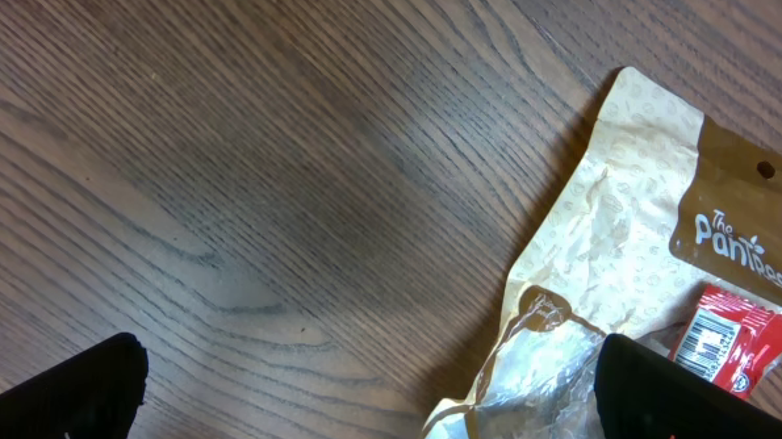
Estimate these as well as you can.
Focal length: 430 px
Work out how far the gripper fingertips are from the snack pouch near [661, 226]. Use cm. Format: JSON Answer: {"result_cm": 14.2}
